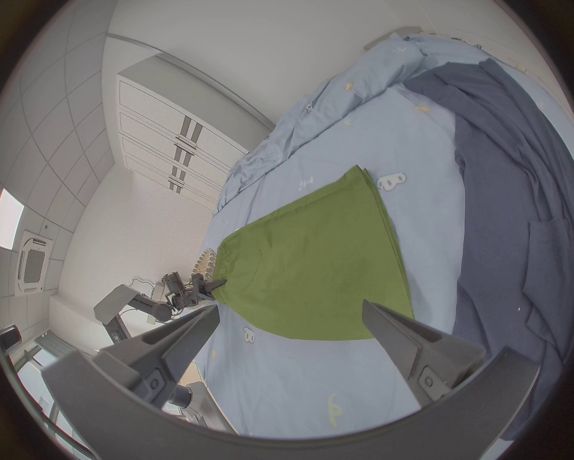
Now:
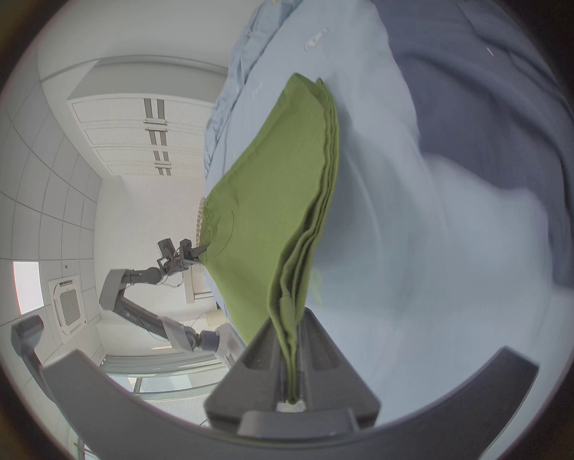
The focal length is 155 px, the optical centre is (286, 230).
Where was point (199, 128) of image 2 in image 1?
[224, 166]
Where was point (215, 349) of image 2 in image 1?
[184, 407]
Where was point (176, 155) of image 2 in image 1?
[193, 179]
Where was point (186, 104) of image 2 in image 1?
[221, 140]
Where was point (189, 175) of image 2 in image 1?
[197, 201]
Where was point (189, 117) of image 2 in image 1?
[219, 152]
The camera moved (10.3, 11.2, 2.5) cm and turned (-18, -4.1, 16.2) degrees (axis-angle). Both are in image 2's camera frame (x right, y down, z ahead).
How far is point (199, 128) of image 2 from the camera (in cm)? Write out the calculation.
In image 1: (224, 166)
Lens distortion: too large to triangulate
Depth: about 125.9 cm
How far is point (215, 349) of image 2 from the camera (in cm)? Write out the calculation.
In image 1: (184, 407)
Lens distortion: too large to triangulate
Depth: about 44.4 cm
